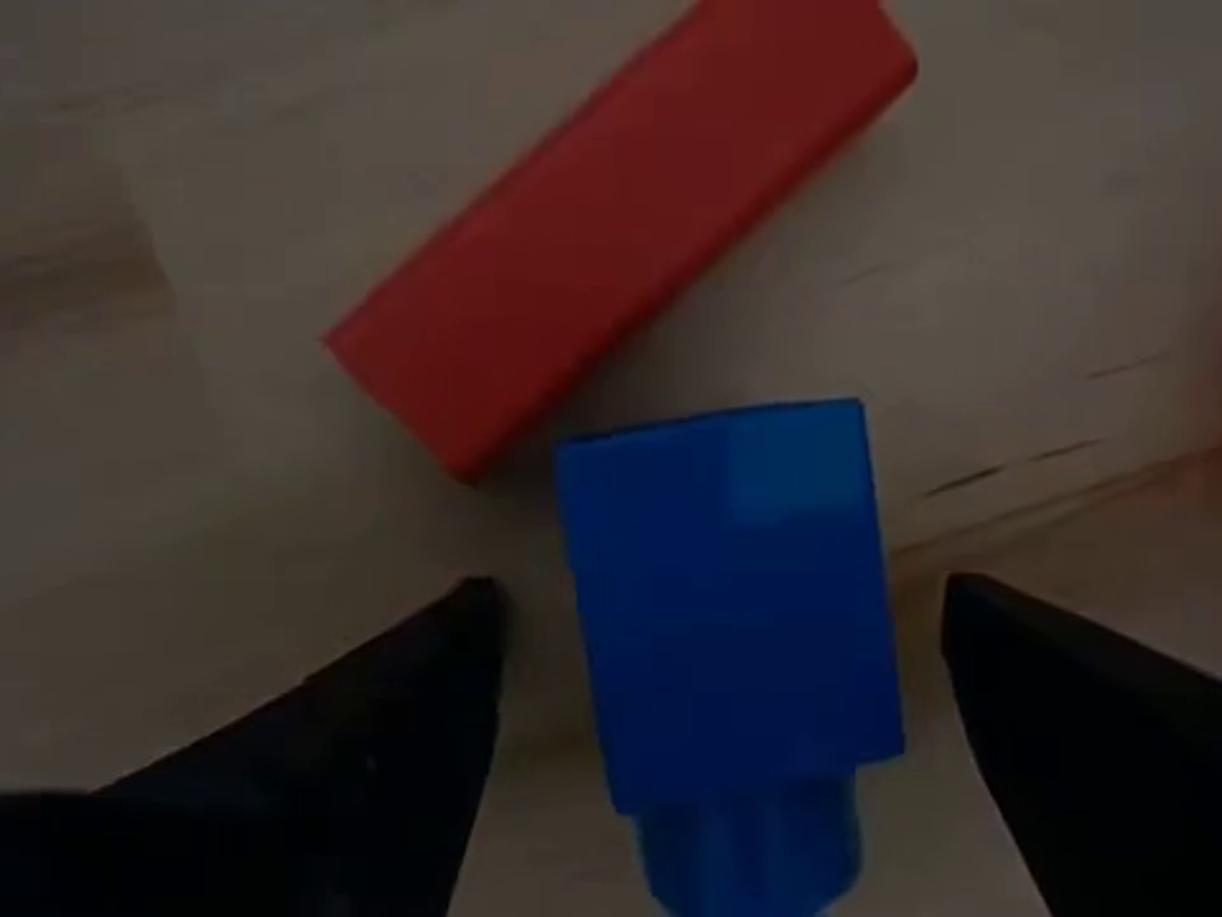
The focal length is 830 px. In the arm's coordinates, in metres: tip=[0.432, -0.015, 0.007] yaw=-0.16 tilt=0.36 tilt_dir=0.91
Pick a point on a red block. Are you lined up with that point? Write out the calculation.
Red block: pixel (762, 80)
Spot straight below the gripper: (733, 609)
Error right in the picture ≈ 0.001 m
Error up in the picture ≈ 0.065 m
Picture right, in the arm's axes = (cos(yaw), sin(yaw)) = (cos(-0.16), sin(-0.16)) = (0.987, -0.159)
Picture up, in the arm's axes = (-sin(yaw), cos(yaw)) = (0.159, 0.987)
Move = error right · picture right + error up · picture up = 0.001 · (0.987, -0.159) + 0.065 · (0.159, 0.987) = (0.011, 0.064) m
Goal = tip + move = (0.432, -0.015) + (0.011, 0.064) = (0.443, 0.049) m
Length of the move = √(0.011² + 0.064²) = 0.065 m
Lined up (within 0.02 m)? 0.065 ≥ 0.02, so no
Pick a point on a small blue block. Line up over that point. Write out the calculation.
Small blue block: pixel (716, 505)
Spot straight below the gripper: (733, 609)
Error right in the picture ≈ -0.009 m
Error up in the picture ≈ 0.017 m
Picture right, in the arm's axes = (cos(yaw), sin(yaw)) = (cos(-0.16), sin(-0.16)) = (0.987, -0.159)
Picture up, in the arm's axes = (-sin(yaw), cos(yaw)) = (0.159, 0.987)
Move = error right · picture right + error up · picture up = -0.009 · (0.987, -0.159) + 0.017 · (0.159, 0.987) = (-0.006, 0.018) m
Goal = tip + move = (0.432, -0.015) + (-0.006, 0.018) = (0.426, 0.003) m
Length of the move = √((-0.006)² + 0.018²) = 0.019 m
Lined up before the move (within 0.02 m)? 0.019 < 0.02, so yes
